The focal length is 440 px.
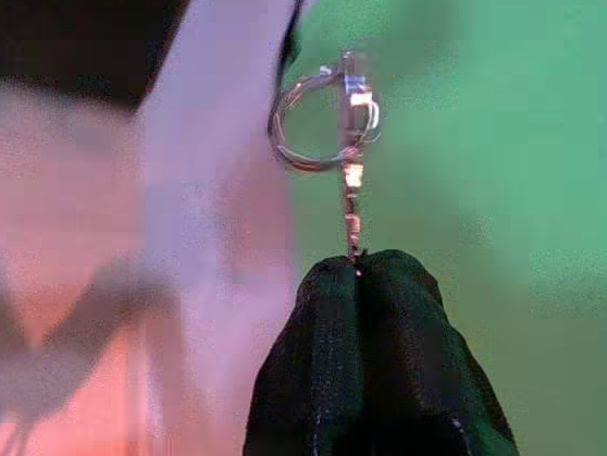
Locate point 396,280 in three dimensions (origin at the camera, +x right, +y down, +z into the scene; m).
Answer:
(0.017, 0.010, 0.081)

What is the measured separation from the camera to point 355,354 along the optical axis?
65 mm

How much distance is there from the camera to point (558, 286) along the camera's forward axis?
162mm

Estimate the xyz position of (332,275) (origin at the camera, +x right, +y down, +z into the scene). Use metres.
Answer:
(0.006, 0.009, 0.085)

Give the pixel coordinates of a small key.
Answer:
(351, 204)

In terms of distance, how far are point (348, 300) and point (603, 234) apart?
12.5 centimetres

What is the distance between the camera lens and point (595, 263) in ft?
0.50

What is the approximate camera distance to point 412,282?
8.1 centimetres

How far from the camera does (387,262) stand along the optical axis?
93mm

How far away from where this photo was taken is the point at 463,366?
6.4 centimetres

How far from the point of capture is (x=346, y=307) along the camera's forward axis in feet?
0.24

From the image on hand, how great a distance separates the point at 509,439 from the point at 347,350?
0.03 m

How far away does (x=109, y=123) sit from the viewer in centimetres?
83.9

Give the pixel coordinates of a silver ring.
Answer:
(322, 123)
